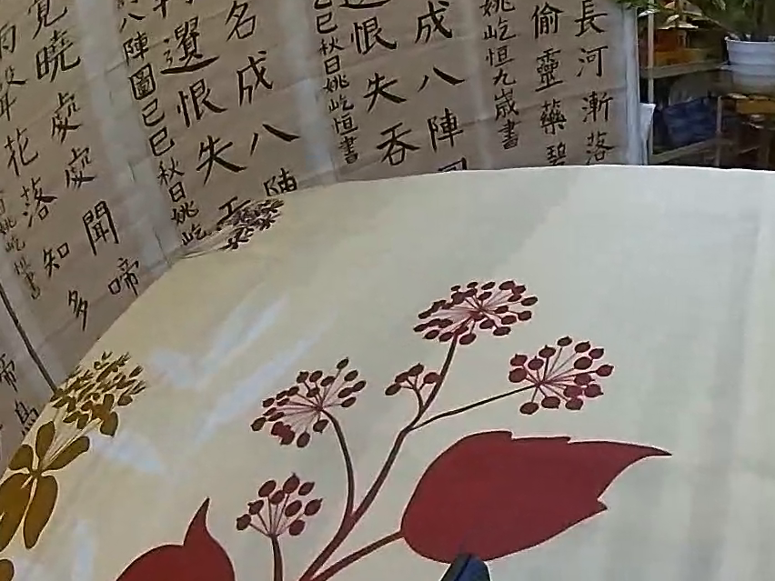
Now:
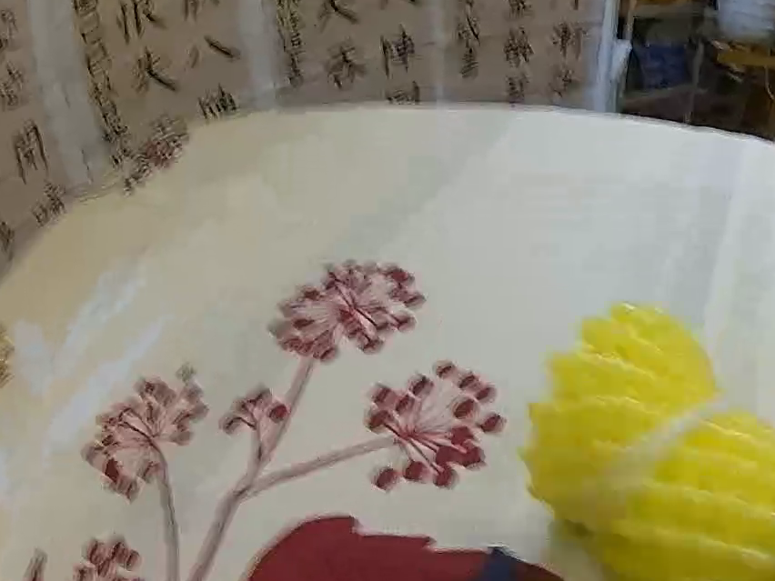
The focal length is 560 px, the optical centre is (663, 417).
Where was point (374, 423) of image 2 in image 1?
[513, 377]
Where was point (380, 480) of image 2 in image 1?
[524, 409]
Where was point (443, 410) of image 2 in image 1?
[566, 365]
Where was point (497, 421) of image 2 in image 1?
[607, 368]
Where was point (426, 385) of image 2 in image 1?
[550, 351]
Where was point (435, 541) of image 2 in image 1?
[573, 438]
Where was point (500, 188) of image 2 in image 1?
[579, 224]
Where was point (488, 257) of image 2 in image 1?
[581, 270]
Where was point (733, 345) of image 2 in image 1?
[773, 310]
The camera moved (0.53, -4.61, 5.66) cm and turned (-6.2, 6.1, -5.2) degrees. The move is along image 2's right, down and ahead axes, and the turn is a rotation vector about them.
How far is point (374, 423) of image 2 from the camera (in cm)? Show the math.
Match in image 1: (513, 377)
Lens distortion: too large to triangulate
Depth: about 14.4 cm
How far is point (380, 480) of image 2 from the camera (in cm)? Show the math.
Match in image 1: (524, 409)
Lens distortion: too large to triangulate
Depth: about 13.3 cm
